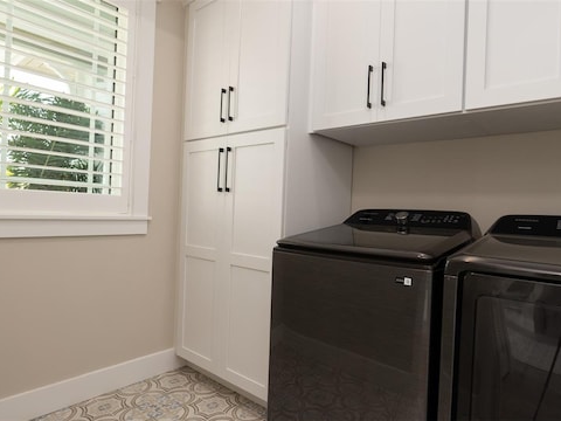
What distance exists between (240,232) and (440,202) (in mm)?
992

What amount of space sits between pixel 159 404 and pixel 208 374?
32 centimetres

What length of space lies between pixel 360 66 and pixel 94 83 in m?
1.42

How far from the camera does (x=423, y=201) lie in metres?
1.68

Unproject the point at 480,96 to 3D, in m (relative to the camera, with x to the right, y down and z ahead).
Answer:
(0.69, -0.39, 1.16)

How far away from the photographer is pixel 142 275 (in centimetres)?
216

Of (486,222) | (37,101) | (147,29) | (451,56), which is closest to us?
(451,56)

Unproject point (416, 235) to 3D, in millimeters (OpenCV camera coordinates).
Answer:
(522, 96, 1314)

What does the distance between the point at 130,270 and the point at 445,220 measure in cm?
172

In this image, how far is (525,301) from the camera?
0.86m

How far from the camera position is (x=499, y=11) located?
112 centimetres

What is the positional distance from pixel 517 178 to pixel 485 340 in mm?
835

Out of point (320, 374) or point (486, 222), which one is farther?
point (486, 222)

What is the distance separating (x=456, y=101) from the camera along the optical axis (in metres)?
1.21

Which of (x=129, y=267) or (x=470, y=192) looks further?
(x=129, y=267)

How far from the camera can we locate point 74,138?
1.92 metres

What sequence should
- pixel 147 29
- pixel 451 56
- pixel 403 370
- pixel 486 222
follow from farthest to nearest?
1. pixel 147 29
2. pixel 486 222
3. pixel 451 56
4. pixel 403 370

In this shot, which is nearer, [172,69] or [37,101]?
[37,101]

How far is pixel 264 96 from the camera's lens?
5.59 ft

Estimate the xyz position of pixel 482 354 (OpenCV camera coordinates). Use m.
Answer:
(0.55, 0.39, 0.92)

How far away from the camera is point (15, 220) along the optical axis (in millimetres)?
1721

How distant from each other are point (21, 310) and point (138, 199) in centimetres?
75

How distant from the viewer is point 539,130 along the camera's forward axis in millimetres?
1356
